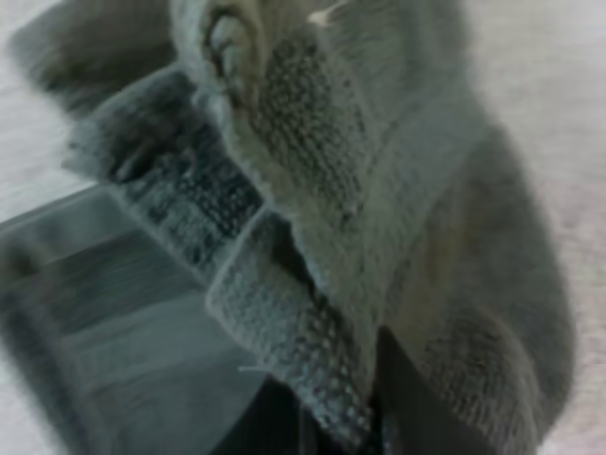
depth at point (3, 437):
20 cm
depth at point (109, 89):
13 cm
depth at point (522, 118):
16 cm
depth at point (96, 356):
16 cm
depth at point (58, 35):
13 cm
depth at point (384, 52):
12 cm
